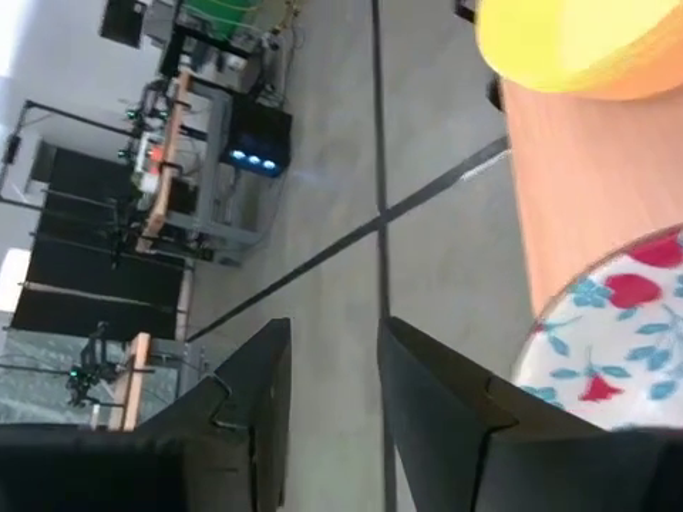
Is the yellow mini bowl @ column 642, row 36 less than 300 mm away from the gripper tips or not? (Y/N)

Y

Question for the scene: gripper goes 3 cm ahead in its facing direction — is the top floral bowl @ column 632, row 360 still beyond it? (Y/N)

N

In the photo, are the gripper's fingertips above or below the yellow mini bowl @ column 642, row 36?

below

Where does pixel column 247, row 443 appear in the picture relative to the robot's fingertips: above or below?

below

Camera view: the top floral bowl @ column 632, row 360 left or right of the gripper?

right

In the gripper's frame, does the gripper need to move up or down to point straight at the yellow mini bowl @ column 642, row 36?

up

